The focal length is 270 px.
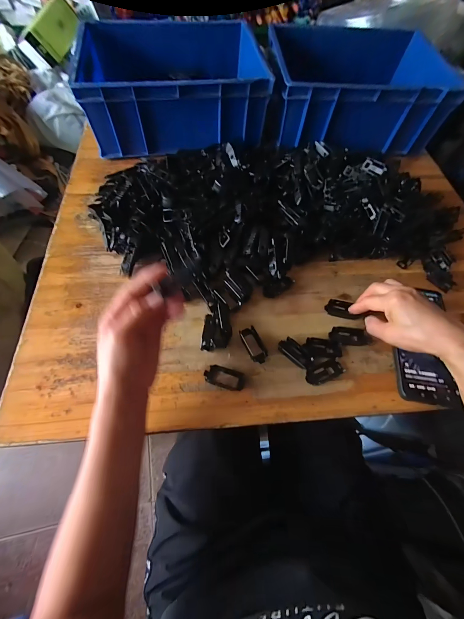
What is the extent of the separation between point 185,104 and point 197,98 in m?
0.024

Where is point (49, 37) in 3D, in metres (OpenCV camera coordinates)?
(-0.722, -1.077, 1.076)

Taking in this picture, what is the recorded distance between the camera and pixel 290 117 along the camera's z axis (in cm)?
51.0

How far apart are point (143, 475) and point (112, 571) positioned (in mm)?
228

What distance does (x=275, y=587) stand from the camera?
0.285 metres

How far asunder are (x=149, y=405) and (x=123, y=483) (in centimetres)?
7.8

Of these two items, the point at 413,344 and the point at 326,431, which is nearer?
the point at 413,344

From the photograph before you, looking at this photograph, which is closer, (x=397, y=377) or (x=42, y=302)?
(x=397, y=377)

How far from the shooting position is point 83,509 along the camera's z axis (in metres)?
0.248

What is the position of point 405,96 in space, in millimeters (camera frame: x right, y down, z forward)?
(313, -384, 491)

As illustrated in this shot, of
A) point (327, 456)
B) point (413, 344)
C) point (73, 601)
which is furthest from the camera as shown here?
point (327, 456)

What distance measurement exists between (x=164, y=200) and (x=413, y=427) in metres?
0.618

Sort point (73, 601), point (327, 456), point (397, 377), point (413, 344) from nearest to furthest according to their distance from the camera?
point (73, 601) → point (413, 344) → point (397, 377) → point (327, 456)

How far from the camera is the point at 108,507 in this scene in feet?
0.833

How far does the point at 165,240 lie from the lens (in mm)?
404

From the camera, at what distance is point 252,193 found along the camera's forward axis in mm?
450

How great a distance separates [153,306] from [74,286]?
21.3 centimetres

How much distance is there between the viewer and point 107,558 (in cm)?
25.1

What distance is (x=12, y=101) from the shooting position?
115.8cm

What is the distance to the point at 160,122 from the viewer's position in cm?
49.2

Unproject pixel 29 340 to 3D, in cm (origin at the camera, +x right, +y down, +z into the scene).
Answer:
(-26.6, 4.1, 35.6)

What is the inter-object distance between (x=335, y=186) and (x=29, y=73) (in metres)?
1.546
